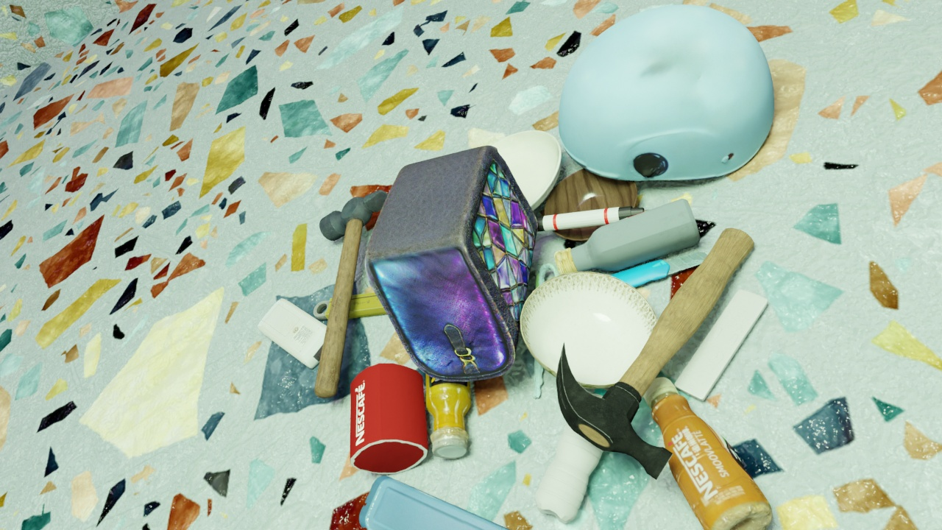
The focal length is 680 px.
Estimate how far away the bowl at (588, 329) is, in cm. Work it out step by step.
Edges: (520, 321), (657, 321)
Real span parallel to the image plane ≈ 14.7 cm
Span in pixels = 657 − 520 = 137 px
Distance = focal length × real span / span in pixels = 680 × 14.7 / 137 = 73.0 cm
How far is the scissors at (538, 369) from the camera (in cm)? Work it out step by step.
Edges: (551, 262), (533, 396)
Real span parallel to the image plane ≈ 16.0 cm
Span in pixels = √((551 − 533)² + (396 − 262)²) = 135 px
Distance = focal length × real span / span in pixels = 680 × 16.0 / 135 = 80.6 cm
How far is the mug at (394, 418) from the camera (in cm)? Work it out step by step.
Edges: (389, 363), (389, 473)
Real span parallel to the image plane ≈ 12.8 cm
Span in pixels = 473 − 363 = 110 px
Distance = focal length × real span / span in pixels = 680 × 12.8 / 110 = 79.1 cm
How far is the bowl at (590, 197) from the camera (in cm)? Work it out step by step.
Edges: (557, 234), (634, 182)
Real span parallel to the image plane ≈ 11.8 cm
Span in pixels = √((634 − 557)² + (234 − 182)²) = 93 px
Distance = focal length × real span / span in pixels = 680 × 11.8 / 93 = 86.3 cm
